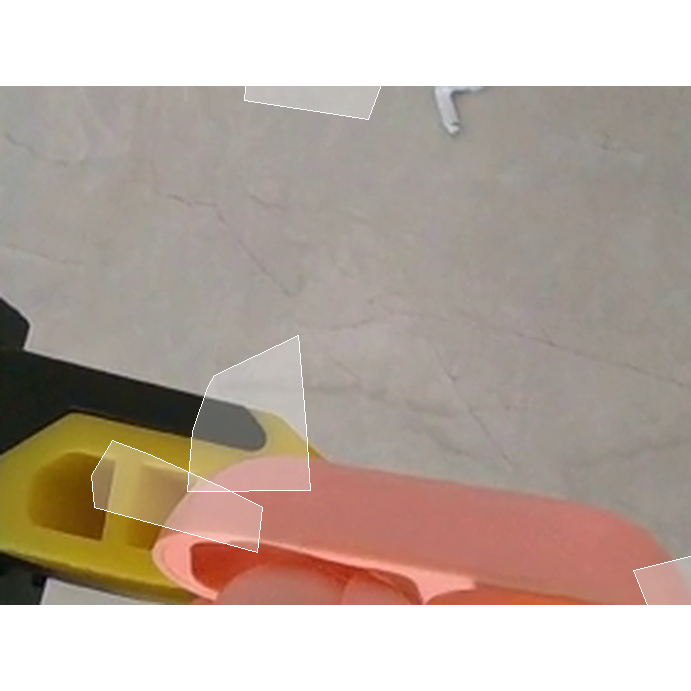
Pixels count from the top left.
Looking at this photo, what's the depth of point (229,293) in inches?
17.1 inches
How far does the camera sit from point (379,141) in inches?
16.8 inches
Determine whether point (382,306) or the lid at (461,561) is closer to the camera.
the lid at (461,561)
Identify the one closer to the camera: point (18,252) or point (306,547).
point (306,547)
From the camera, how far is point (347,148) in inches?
16.9 inches
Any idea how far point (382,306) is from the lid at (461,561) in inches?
12.5 inches
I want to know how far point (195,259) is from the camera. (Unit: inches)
17.5 inches
